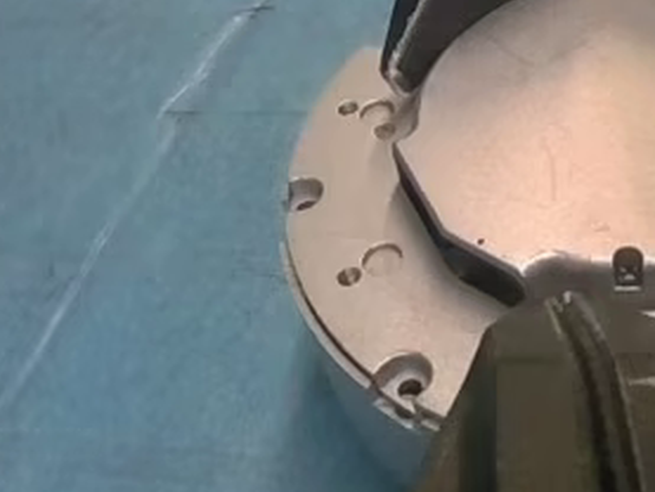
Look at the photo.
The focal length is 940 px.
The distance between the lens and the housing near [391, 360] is 4.3 in.
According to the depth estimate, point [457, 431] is 2.9 in from the camera.
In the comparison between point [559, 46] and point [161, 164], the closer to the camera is point [559, 46].
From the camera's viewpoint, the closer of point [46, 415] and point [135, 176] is point [46, 415].
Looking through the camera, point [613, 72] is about 4.7 in away.
